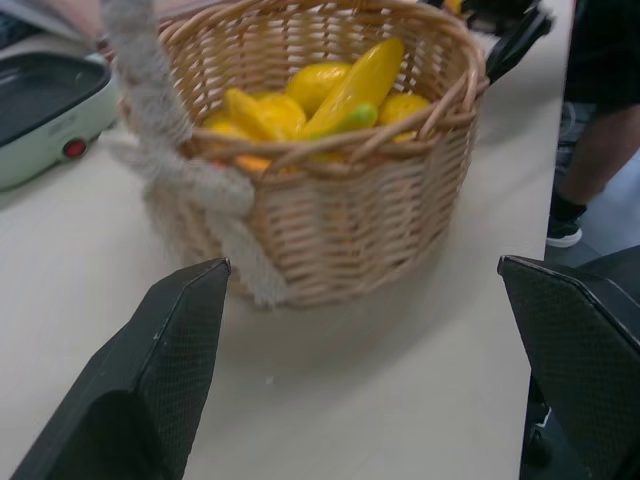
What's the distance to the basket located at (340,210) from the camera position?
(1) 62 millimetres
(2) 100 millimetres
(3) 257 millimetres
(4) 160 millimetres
(4)

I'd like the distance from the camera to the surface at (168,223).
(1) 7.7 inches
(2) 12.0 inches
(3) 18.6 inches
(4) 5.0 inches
(1)

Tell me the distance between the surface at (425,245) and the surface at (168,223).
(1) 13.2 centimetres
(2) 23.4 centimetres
(1)

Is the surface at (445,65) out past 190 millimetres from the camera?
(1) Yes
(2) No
(1)

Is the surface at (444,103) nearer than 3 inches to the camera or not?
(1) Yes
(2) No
(2)

